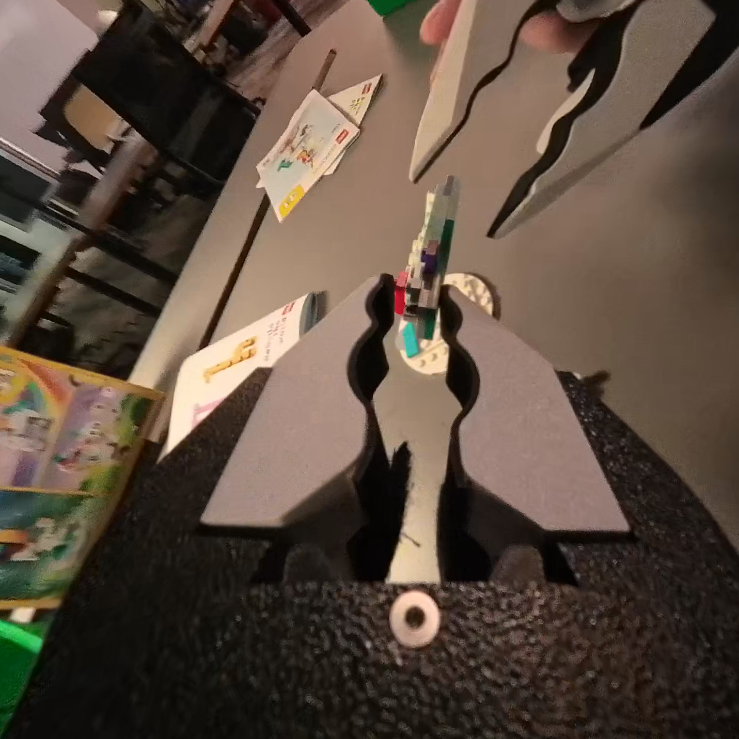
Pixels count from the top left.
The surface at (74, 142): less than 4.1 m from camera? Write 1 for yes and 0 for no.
1
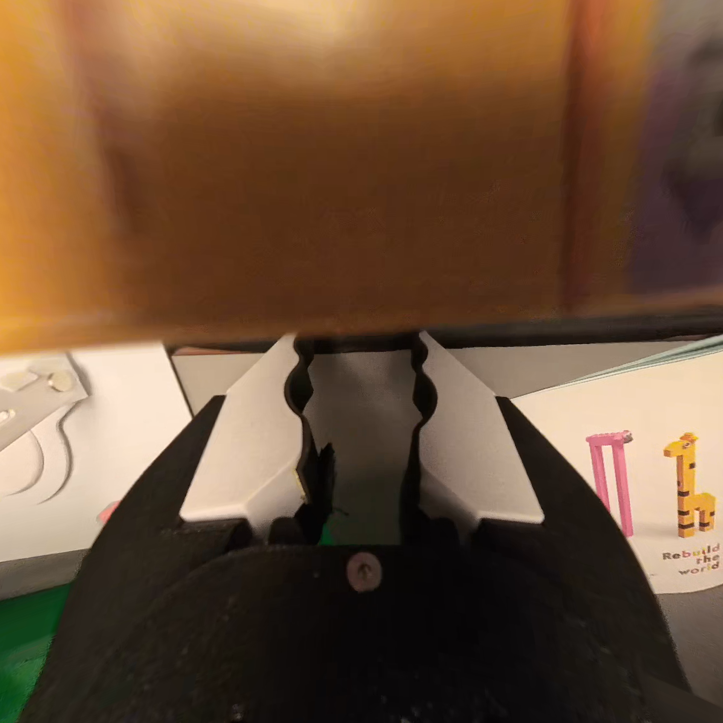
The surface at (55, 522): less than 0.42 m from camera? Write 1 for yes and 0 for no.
1
